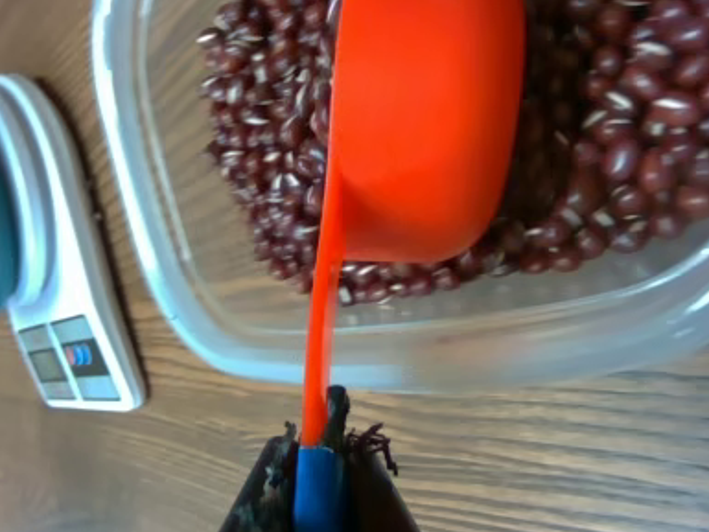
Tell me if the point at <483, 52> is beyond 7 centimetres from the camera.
yes

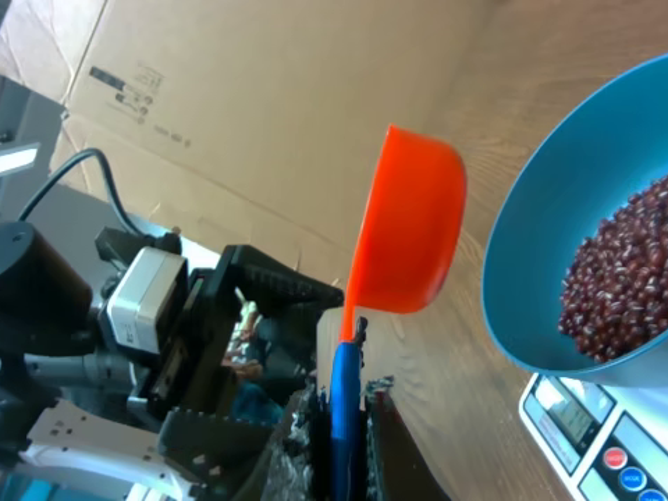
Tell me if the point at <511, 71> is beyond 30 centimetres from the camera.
yes

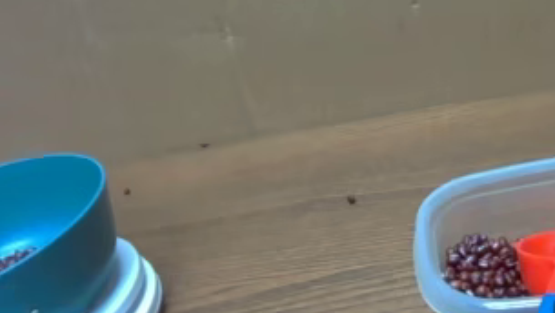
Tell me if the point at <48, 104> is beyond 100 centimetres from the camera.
no

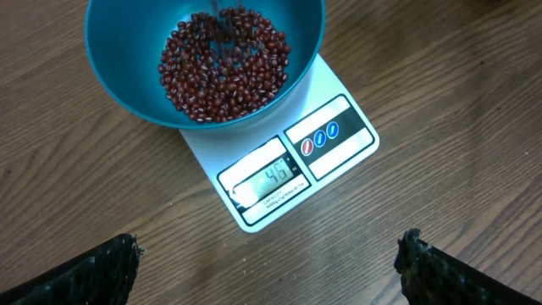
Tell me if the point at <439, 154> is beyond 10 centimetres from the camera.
yes

